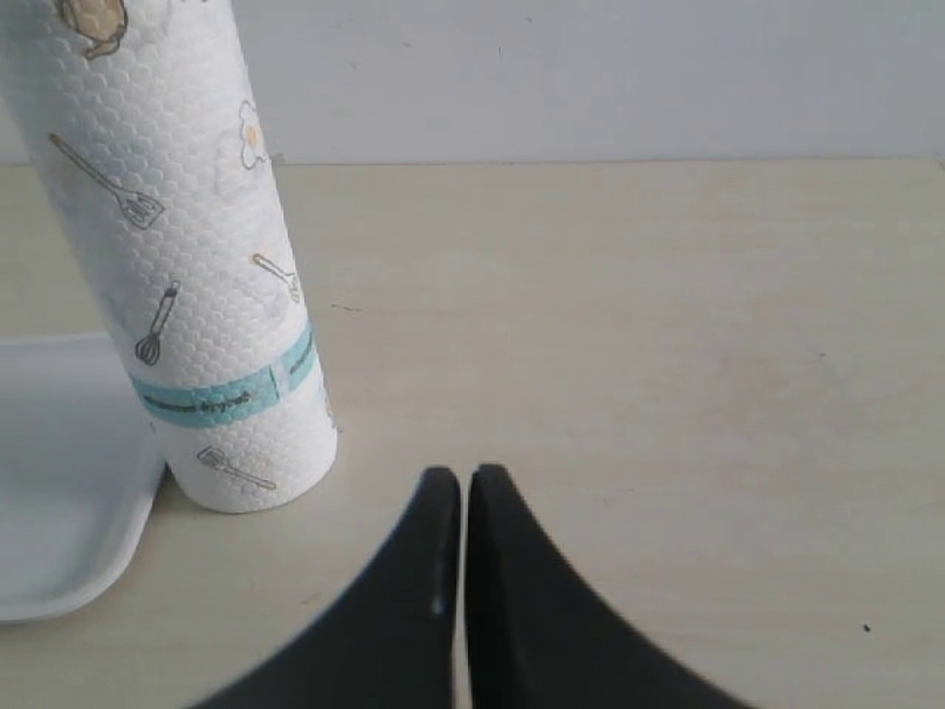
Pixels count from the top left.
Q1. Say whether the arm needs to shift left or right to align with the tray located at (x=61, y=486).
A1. left

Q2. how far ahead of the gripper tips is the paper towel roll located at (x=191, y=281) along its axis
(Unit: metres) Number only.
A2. 0.159

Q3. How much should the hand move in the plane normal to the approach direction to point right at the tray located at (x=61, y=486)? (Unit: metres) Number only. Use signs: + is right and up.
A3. -0.198, -0.129

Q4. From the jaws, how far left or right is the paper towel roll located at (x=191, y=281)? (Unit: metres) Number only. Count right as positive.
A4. -0.101

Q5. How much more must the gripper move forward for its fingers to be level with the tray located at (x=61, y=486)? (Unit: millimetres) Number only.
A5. 211

